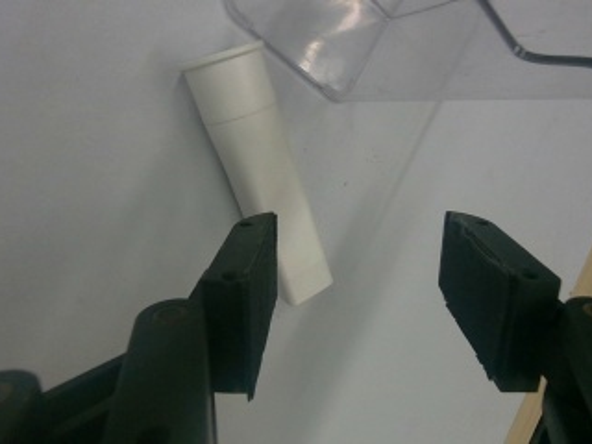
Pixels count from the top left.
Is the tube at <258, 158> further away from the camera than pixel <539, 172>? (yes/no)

no

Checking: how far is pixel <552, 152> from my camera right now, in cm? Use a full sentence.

Pixel <552, 152> sits 24.0 cm from the camera.

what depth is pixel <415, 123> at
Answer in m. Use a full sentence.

The depth of pixel <415, 123> is 0.184 m.

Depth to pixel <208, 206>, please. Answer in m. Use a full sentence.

From the viewpoint of this photo, pixel <208, 206> is 0.145 m away.

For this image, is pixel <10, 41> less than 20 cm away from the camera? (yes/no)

yes

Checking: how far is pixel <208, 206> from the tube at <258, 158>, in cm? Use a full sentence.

Between pixel <208, 206> and the tube at <258, 158>, the distance is 3.2 cm.

